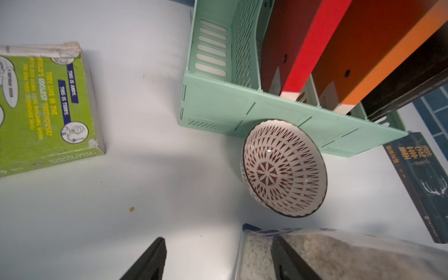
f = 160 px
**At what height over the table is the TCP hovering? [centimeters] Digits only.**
9.9

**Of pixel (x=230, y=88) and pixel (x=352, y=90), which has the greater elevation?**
pixel (x=352, y=90)

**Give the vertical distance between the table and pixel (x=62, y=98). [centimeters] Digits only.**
2.9

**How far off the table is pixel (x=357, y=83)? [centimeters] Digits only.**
12.1

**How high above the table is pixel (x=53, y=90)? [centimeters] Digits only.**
3.0

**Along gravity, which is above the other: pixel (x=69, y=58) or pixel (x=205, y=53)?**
pixel (x=69, y=58)

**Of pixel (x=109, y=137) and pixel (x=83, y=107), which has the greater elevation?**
pixel (x=83, y=107)

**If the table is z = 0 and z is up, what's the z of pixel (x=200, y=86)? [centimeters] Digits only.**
7.9

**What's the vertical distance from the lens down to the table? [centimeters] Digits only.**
20.2

